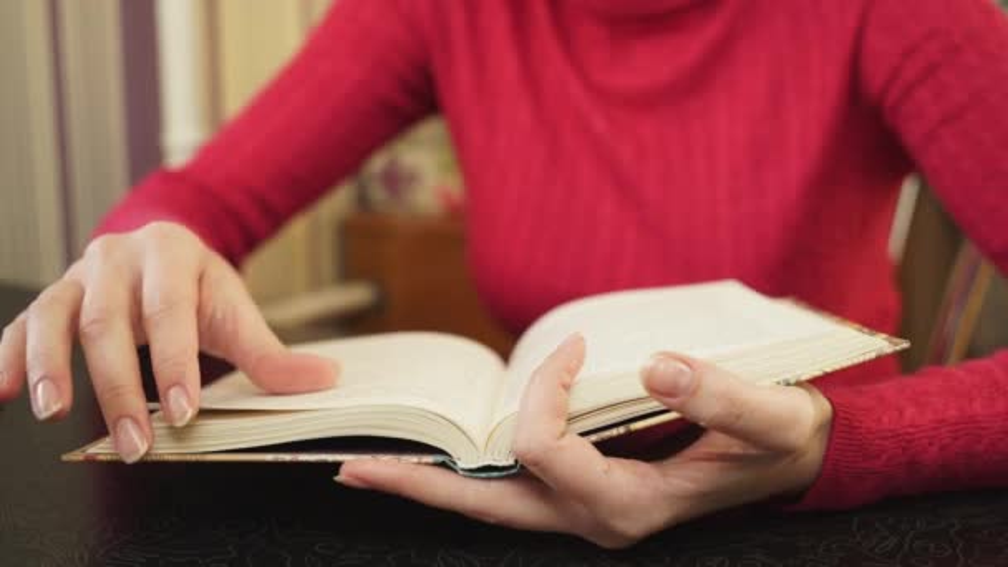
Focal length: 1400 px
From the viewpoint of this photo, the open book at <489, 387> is 48.3 centimetres away.
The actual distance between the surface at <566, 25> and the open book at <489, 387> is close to 28.1 centimetres.
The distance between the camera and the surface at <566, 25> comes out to 70.7 centimetres.
